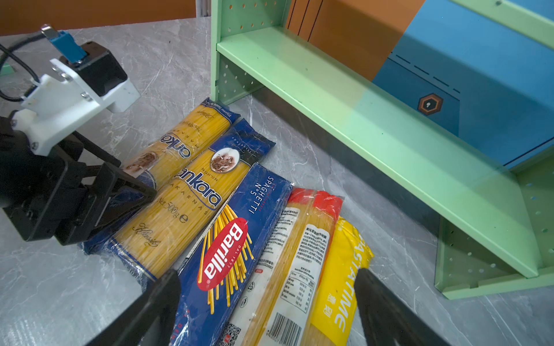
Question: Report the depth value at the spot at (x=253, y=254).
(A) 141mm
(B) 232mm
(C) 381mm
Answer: (B) 232mm

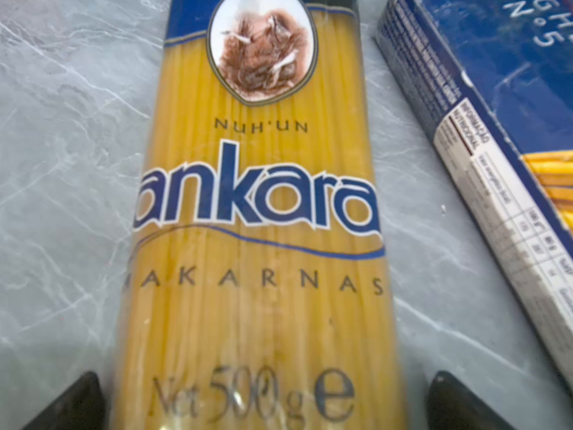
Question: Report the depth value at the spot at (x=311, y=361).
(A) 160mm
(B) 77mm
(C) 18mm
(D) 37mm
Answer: (B) 77mm

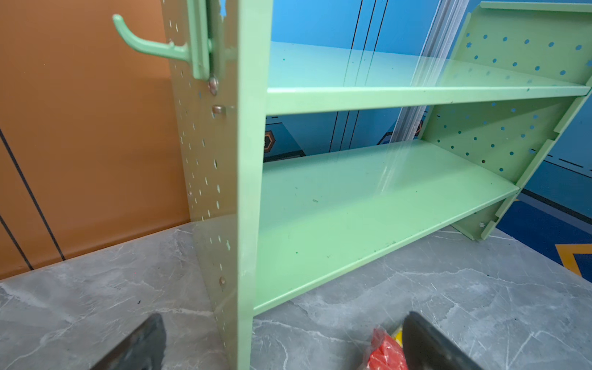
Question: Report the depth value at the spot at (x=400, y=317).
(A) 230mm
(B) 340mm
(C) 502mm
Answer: (B) 340mm

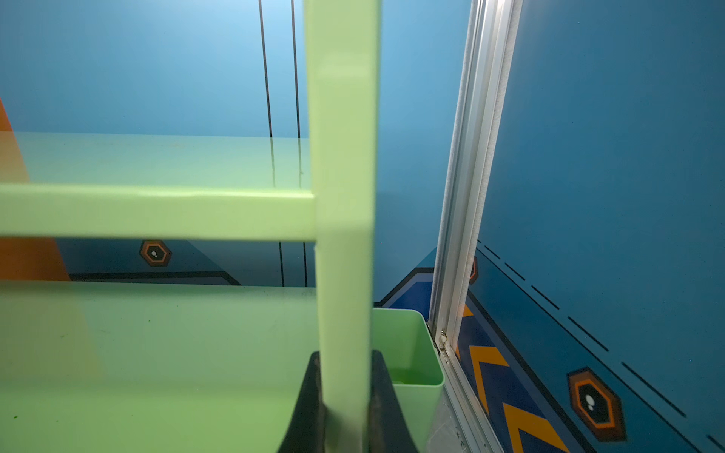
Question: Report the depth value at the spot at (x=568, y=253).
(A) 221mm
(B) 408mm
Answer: (A) 221mm

